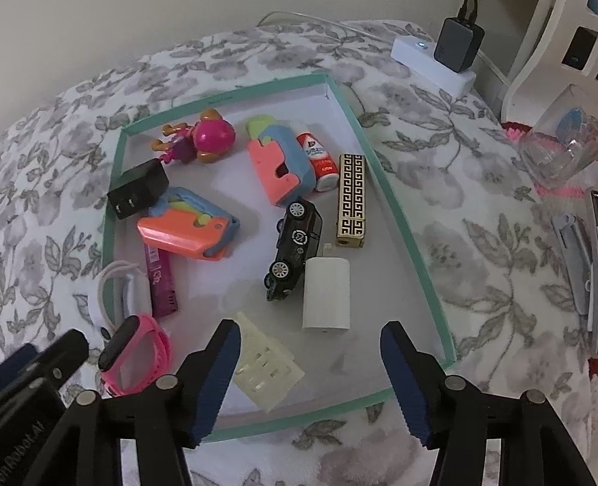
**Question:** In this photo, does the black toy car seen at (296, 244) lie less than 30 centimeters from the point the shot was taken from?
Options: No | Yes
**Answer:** Yes

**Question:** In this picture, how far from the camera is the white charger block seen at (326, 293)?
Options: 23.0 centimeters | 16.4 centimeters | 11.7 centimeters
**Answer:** 16.4 centimeters

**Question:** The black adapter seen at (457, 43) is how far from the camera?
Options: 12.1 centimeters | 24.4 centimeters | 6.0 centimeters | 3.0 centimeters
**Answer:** 24.4 centimeters

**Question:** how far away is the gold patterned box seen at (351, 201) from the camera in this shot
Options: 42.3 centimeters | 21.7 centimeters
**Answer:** 21.7 centimeters

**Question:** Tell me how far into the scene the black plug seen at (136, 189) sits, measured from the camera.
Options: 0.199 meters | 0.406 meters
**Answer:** 0.199 meters

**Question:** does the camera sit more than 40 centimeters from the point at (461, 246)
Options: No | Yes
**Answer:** No

